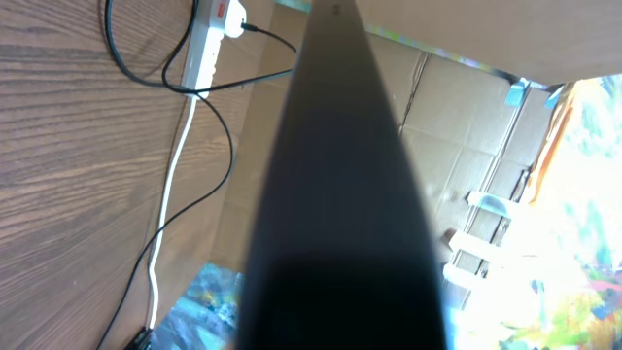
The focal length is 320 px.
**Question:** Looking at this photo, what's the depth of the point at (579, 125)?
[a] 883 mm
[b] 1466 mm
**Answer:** a

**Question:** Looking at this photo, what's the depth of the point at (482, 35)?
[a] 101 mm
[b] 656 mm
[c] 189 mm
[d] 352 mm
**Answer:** b

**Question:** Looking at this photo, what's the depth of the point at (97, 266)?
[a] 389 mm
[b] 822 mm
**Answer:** a

